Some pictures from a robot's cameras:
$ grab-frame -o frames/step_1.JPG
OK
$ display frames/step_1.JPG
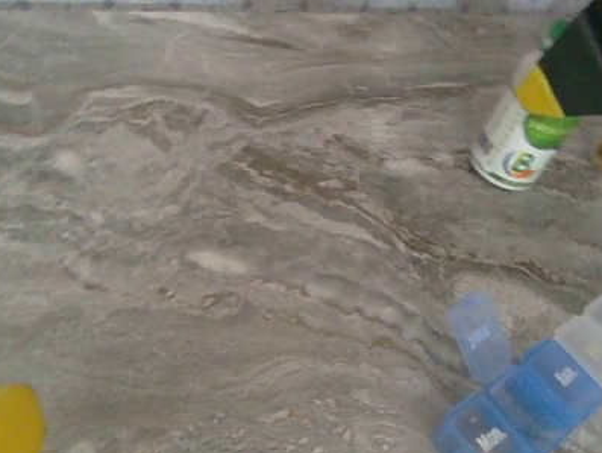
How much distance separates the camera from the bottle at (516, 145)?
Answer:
Estimated at 39 centimetres.
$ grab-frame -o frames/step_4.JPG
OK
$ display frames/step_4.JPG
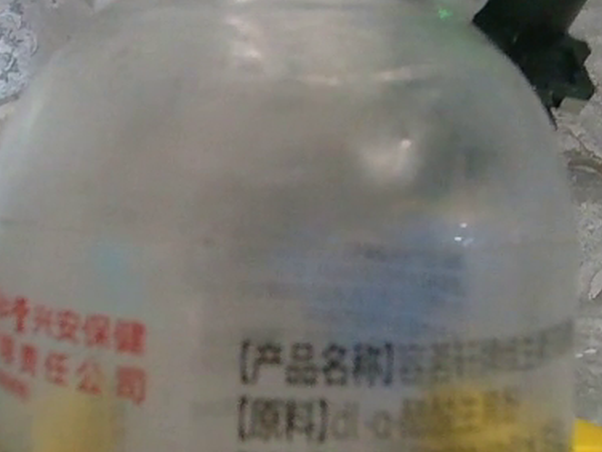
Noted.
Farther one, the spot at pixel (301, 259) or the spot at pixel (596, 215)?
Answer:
The farther one is the spot at pixel (596, 215).
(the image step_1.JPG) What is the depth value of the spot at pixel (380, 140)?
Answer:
That's 42 centimetres.
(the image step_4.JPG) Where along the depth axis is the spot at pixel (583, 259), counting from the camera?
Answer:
31 centimetres or so.
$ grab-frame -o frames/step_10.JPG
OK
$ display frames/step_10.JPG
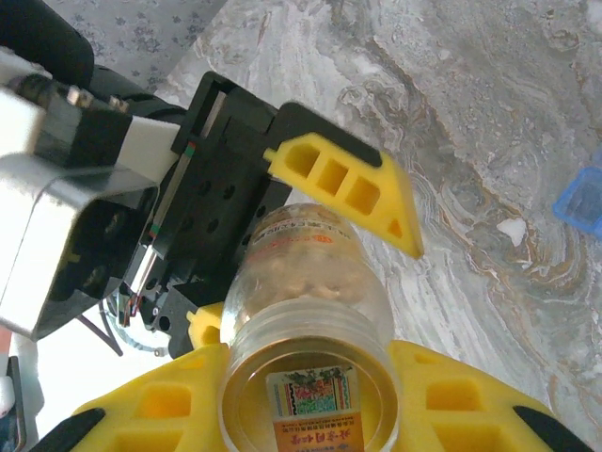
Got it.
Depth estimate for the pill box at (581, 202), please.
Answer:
That's 25 centimetres.
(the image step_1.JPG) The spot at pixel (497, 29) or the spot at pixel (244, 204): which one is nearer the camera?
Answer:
I'd say the spot at pixel (244, 204).
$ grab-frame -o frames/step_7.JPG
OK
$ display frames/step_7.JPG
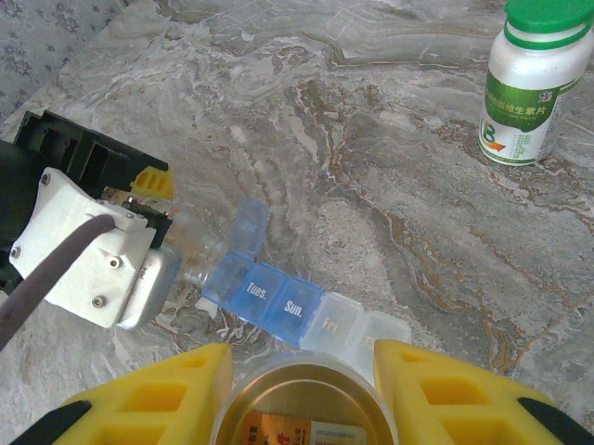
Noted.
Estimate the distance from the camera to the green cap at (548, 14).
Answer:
It's about 18 centimetres away.
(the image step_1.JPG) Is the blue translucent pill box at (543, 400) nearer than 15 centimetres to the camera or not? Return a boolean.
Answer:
False
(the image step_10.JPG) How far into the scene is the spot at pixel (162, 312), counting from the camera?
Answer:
Depth: 15 centimetres.
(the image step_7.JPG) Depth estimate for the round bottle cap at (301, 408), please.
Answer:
The round bottle cap at (301, 408) sits about 7 centimetres away.
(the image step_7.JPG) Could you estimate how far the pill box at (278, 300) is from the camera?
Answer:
That's 24 centimetres.
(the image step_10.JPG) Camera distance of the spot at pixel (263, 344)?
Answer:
Somewhere near 7 centimetres.
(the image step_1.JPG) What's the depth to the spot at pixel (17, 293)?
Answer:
That's 29 centimetres.
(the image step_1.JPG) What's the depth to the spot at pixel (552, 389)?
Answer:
Estimated at 29 centimetres.
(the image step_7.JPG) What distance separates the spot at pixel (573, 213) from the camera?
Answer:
23 centimetres or so.
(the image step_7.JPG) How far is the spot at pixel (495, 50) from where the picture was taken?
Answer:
It's roughly 21 centimetres from the lens.
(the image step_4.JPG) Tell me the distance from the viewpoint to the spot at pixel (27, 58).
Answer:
49 centimetres, roughly.
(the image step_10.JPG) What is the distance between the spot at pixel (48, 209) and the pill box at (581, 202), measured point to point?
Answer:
About 30 centimetres, straight-line.
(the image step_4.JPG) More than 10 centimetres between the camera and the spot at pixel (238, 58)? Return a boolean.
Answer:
False
